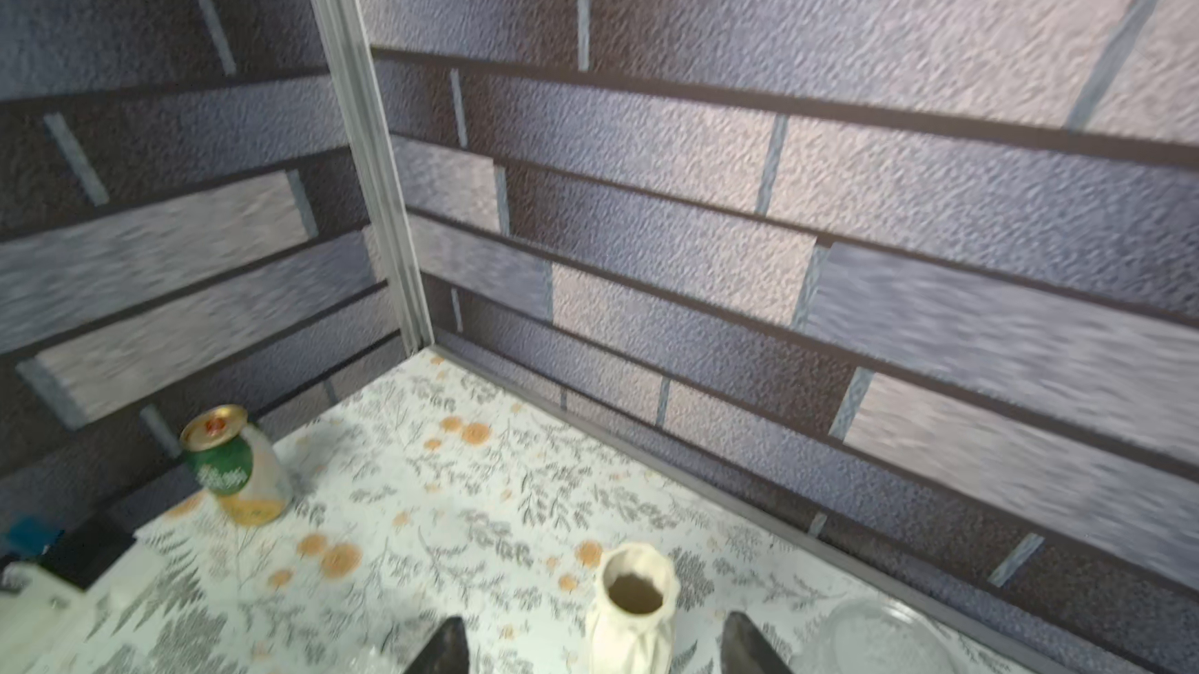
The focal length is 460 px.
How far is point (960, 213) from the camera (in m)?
0.326
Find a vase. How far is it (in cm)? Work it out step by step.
Location: (627, 641)
Edge pixels: (587, 641), (672, 651)
Apparent span = √((672 − 587)² + (651 − 641)²) = 86 px
Physical span ≈ 5.7 cm
Depth = focal length × physical span ÷ apparent span = 460 × 5.7 ÷ 86 = 30.5 cm
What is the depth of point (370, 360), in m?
0.738
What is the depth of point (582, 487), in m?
0.543
